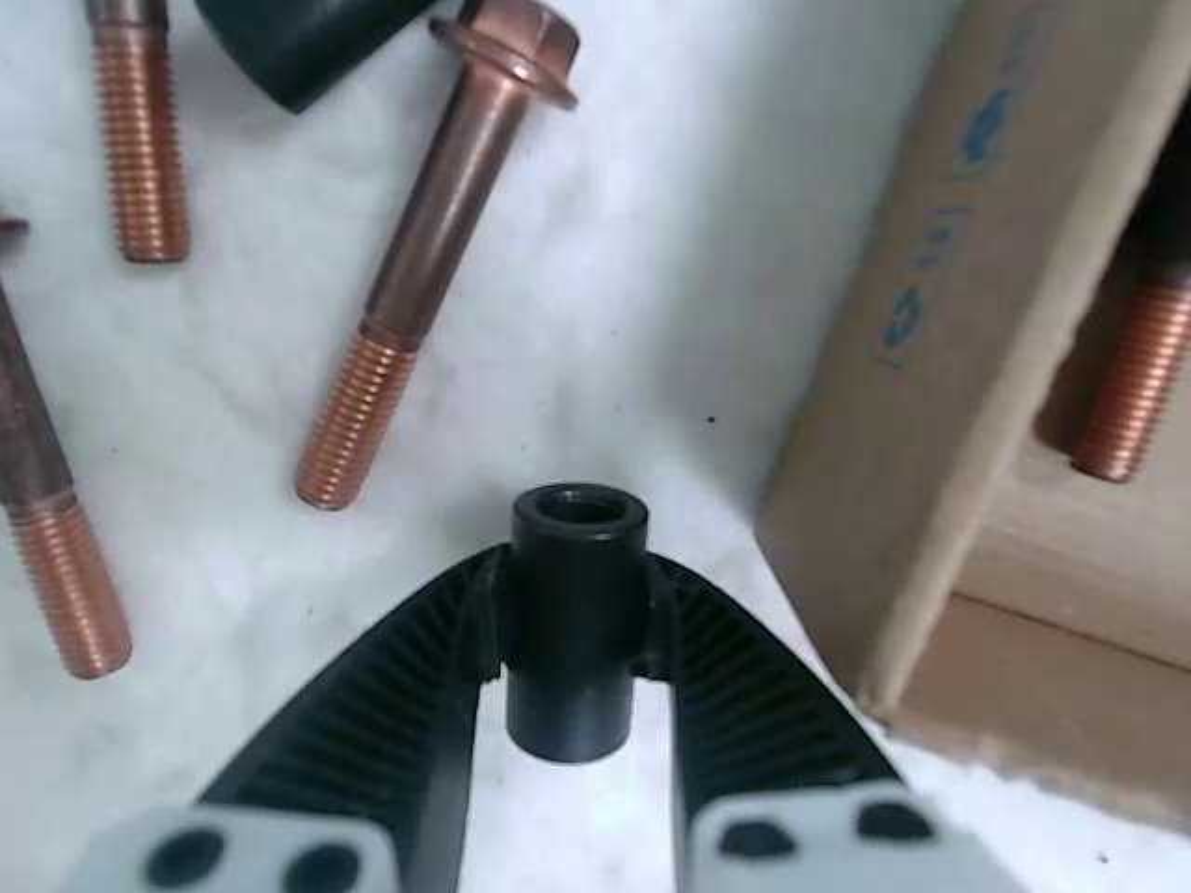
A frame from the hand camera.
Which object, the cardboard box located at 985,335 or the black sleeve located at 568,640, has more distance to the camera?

The black sleeve is further away.

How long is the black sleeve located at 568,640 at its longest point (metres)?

Probably 0.041 metres.

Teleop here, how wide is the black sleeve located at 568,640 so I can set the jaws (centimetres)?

2.7 centimetres or so.

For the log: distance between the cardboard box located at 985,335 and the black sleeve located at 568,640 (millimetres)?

They're about 65 millimetres apart.

